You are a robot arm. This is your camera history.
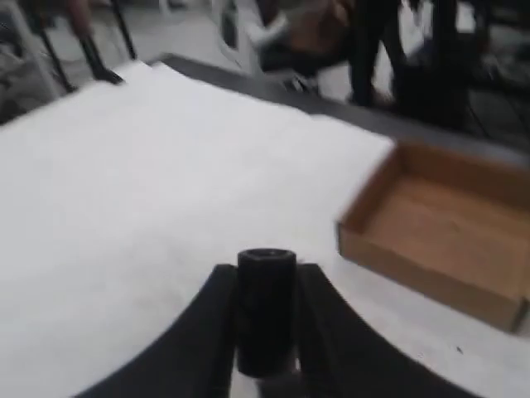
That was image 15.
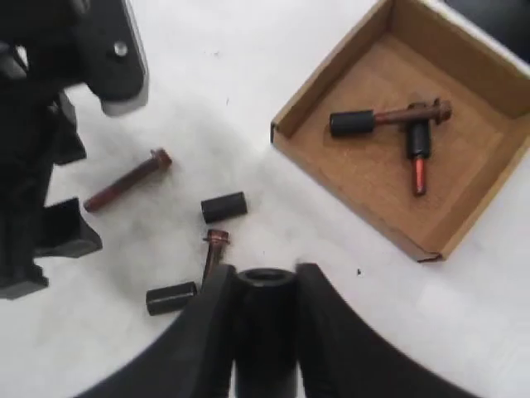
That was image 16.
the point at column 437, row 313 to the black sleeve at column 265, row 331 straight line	0.24 m.
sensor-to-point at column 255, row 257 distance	0.31 m.
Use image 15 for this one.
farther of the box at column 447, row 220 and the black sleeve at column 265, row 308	The box.
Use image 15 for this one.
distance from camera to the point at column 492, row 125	1.81 m.
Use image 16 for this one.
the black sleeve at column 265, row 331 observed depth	0.10 m.
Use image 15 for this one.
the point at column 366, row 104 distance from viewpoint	1.51 m.
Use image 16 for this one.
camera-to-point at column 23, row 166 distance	0.20 m.
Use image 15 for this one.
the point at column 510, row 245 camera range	0.38 m.
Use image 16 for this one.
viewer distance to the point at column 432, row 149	0.34 m.
